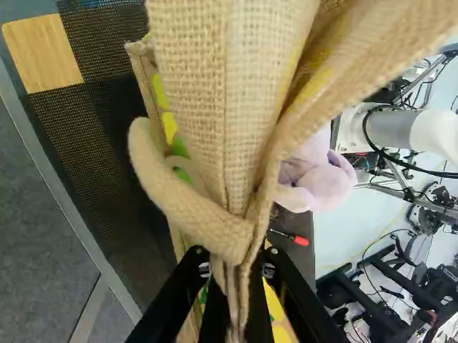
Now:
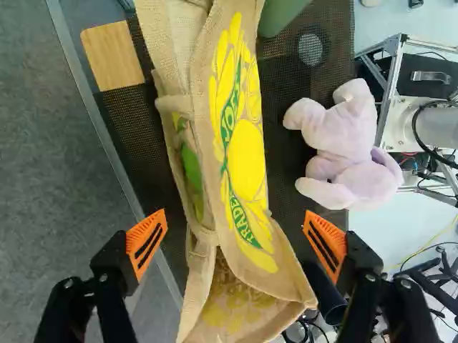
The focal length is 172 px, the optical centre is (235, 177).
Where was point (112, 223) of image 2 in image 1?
[47, 251]
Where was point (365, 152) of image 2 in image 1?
[322, 155]
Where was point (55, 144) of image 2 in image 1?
out of view
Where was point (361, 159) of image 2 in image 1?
[319, 162]
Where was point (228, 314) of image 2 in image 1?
out of view
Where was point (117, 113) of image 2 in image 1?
[49, 118]
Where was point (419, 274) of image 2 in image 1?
[379, 261]
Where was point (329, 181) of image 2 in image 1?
[293, 184]
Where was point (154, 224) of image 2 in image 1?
moved
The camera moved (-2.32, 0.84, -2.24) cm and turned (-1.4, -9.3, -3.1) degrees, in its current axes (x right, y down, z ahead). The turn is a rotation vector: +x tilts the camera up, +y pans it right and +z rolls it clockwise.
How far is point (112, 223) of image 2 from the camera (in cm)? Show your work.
In image 1: (47, 251)
Lens distortion: too large to triangulate
Depth: about 36.8 cm
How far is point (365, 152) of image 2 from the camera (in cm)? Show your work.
In image 1: (322, 155)
Lens distortion: small
Without the rotation = (322, 155) rotated by (1.4, 9.3, 3.1) degrees = (362, 154)
Parallax in x = 362 - 365 = -3 px, too small to triangulate
Depth: about 35.8 cm
